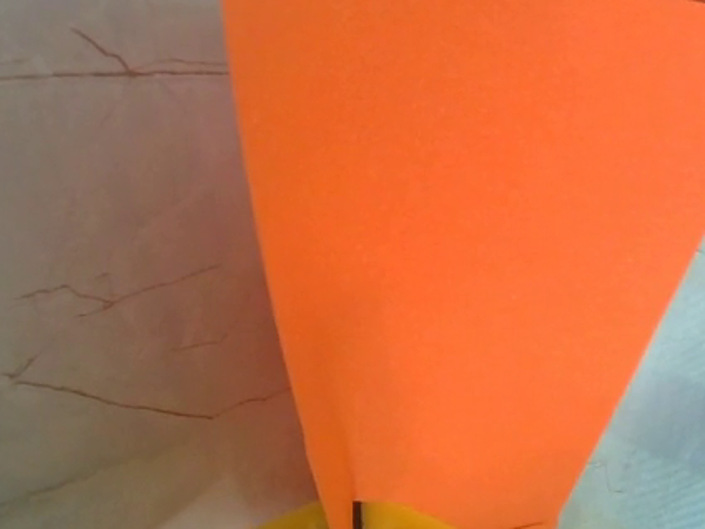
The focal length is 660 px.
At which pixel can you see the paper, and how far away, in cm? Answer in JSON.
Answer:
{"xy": [493, 257], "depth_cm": 9.2}

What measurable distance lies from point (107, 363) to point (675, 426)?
24.1 centimetres

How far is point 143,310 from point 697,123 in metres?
0.081

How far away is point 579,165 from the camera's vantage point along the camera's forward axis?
89 mm

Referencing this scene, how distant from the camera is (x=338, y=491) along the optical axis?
8.8 centimetres

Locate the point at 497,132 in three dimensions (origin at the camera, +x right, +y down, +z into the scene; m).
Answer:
(0.018, -0.016, 0.083)

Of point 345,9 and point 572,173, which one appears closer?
point 345,9

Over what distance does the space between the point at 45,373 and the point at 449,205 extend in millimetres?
56

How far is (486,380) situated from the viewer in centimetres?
10.4

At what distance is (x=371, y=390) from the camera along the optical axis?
0.096m

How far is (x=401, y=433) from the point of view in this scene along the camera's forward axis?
10.3cm

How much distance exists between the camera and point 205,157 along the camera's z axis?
0.090 metres

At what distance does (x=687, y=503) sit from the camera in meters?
0.296

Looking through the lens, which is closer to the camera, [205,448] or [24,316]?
[24,316]

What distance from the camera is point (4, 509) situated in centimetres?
8.1

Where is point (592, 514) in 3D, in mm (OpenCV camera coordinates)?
(82, 85, 219)

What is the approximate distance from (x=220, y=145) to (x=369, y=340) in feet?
0.112
